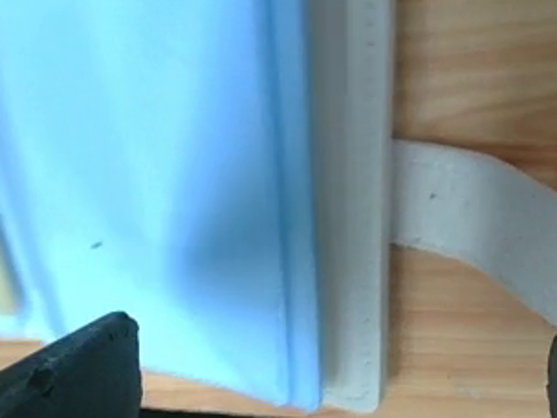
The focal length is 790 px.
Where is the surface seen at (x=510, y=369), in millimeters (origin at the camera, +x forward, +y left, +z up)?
(157, -48, -33)

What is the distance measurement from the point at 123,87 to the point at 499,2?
65mm

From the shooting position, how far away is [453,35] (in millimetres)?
124

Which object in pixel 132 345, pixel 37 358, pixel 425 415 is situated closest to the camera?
pixel 37 358

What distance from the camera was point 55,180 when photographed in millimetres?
158

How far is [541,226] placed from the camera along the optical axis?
12.9 centimetres

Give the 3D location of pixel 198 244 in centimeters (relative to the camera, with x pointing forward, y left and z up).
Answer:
(15.5, 1.5, -0.7)

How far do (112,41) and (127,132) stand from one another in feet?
0.056

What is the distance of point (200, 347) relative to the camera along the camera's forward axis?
0.170m

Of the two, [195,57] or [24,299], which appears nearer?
[195,57]

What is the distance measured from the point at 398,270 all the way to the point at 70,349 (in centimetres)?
6.2

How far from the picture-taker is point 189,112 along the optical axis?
139 mm

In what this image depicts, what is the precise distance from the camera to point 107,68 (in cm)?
14.0

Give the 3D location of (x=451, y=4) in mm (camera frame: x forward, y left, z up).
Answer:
(121, -27, 32)

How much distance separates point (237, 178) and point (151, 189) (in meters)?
0.018

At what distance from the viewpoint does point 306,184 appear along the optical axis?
14.1cm

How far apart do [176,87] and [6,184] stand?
47 mm

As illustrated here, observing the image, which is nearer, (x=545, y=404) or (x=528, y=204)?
(x=528, y=204)

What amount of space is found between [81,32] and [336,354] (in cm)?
8.0

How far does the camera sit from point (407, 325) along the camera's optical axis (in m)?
0.159

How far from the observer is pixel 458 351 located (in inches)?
6.26

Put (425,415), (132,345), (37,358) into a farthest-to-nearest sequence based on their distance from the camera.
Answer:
1. (425,415)
2. (132,345)
3. (37,358)

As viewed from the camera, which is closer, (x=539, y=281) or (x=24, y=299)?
(x=539, y=281)
